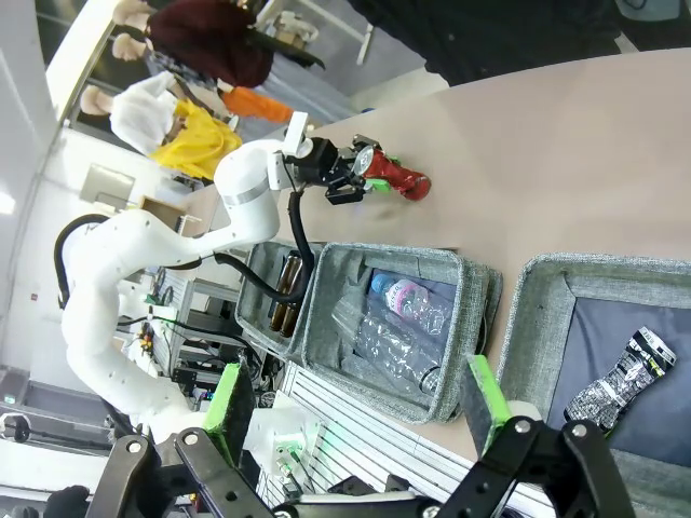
Guess how far the spot at [284, 277] is from the lens. I need it in mm.
877
Guess how far the spot at [246, 219] is from the lens. I need it in mm.
705
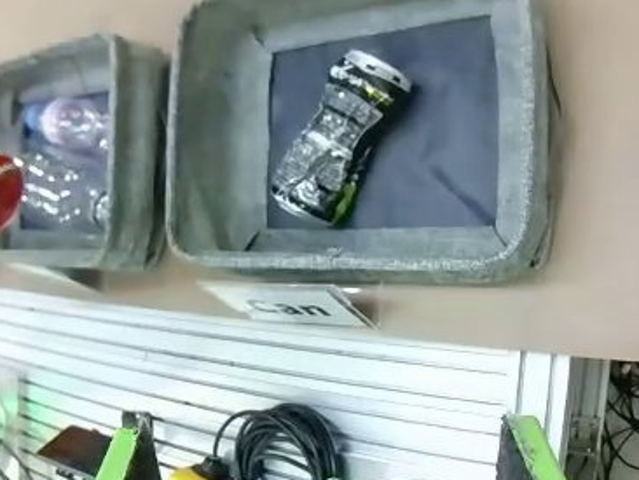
Guess how far the spot at [142, 374] is from the lens. I need it in mm.
810
Guess how far the spot at [100, 325] is from the lens. I need it in mm.
861
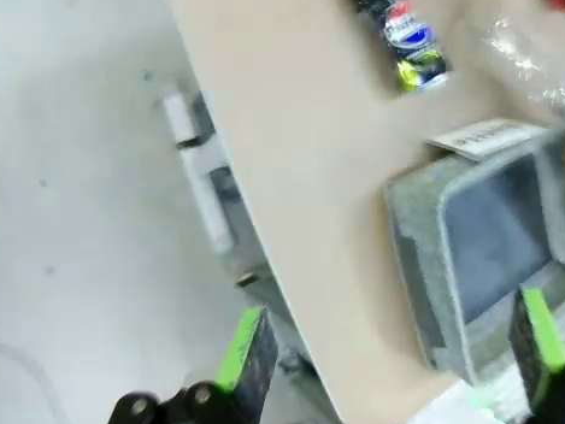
Guess how far the spot at [418, 313] is from the lens. I need it in mm.
431
Guess how far the spot at [198, 395] is from the lens. I need it in mm.
99
